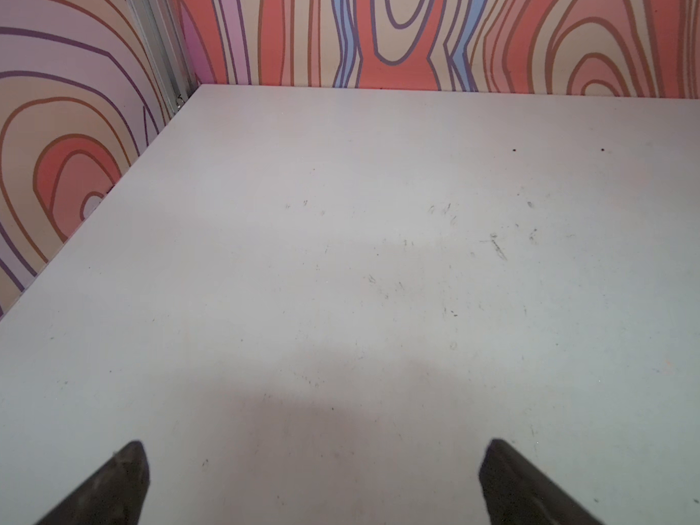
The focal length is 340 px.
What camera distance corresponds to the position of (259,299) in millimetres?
206

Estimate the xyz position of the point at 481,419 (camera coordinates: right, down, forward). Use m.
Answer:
(0.061, 0.070, 0.168)

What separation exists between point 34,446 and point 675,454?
294 millimetres

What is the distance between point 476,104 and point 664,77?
19.4 centimetres

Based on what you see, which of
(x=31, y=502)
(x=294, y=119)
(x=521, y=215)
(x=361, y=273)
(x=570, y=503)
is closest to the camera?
(x=570, y=503)

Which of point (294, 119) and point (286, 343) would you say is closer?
point (286, 343)

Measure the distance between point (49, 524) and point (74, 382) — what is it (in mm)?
144

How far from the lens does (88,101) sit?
30.4 centimetres

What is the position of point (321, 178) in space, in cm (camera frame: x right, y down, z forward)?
(-2.5, -6.4, 28.2)

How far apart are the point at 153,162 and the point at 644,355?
36.8 centimetres

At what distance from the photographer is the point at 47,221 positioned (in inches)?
10.67

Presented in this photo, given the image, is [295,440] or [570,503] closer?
[570,503]

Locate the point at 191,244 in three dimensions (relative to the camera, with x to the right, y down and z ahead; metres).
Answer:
(-0.114, -0.012, 0.234)

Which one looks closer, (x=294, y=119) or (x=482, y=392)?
(x=482, y=392)

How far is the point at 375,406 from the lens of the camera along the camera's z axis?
0.557 feet

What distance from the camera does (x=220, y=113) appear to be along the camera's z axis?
13.75 inches

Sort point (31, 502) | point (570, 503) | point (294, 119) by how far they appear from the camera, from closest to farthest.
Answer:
1. point (570, 503)
2. point (31, 502)
3. point (294, 119)

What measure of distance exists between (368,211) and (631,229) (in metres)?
0.17

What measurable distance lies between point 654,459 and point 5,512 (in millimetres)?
285

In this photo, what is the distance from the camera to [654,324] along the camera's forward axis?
0.672 ft

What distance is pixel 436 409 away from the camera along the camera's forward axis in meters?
0.17

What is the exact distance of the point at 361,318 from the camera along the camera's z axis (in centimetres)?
20.0

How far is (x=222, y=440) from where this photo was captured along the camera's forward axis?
0.16m
